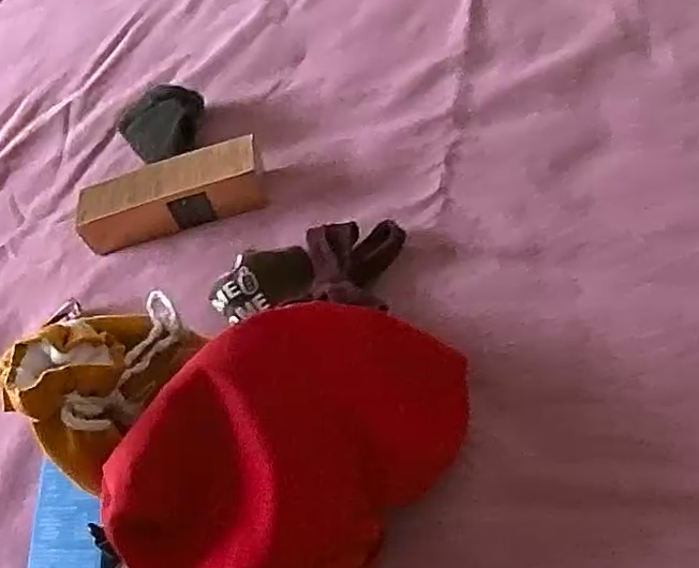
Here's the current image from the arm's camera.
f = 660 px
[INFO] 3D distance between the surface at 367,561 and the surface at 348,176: 24.1 centimeters
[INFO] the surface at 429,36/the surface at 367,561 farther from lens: the surface at 429,36
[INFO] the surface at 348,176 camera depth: 42.1 centimeters
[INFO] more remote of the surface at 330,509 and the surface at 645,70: the surface at 645,70
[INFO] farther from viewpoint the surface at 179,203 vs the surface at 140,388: the surface at 179,203
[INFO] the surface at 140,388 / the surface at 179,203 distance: 16.5 centimeters
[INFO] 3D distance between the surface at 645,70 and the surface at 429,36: 16.6 centimeters
